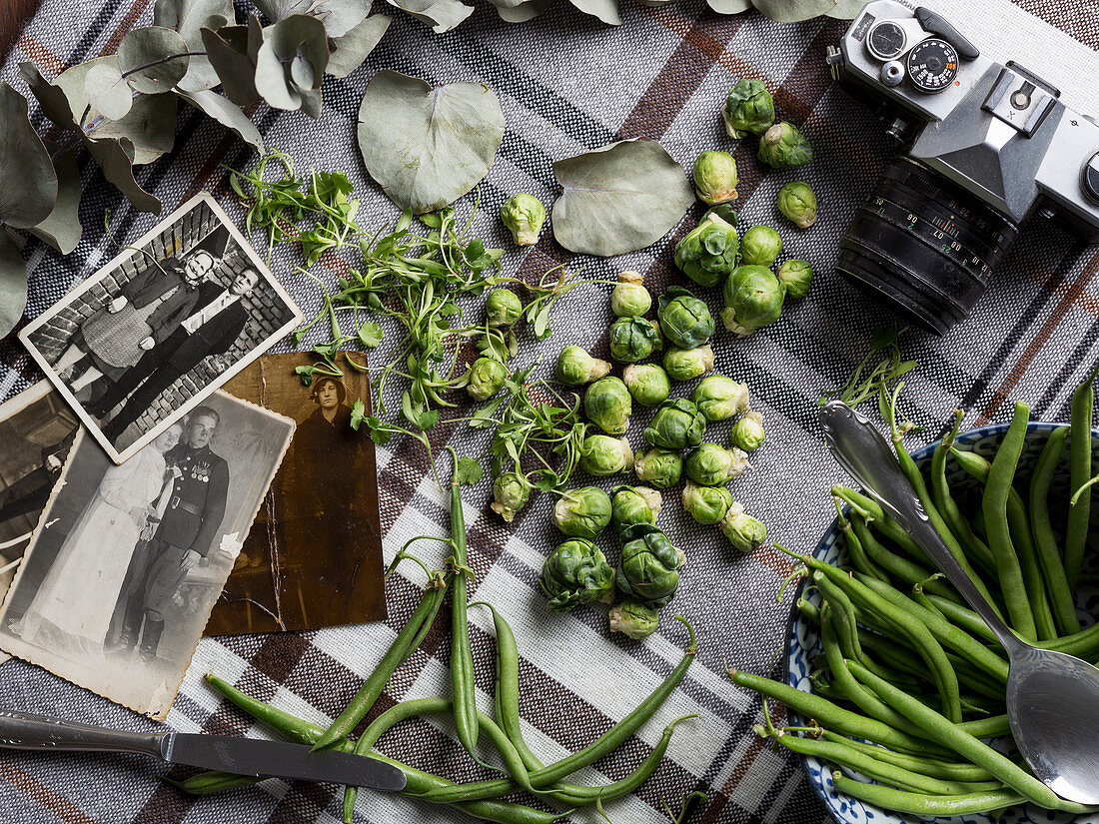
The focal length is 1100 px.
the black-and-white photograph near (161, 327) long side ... 10.4 cm
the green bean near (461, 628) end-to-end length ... 13.1 cm
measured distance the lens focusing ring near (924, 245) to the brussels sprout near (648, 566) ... 16.8 cm
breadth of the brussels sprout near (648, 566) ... 2.9 cm
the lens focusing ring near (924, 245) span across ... 5.9 cm
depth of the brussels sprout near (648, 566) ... 44.7 cm
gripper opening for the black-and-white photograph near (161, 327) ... 7.1 cm
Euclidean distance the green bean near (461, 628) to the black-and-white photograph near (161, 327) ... 18.5 cm
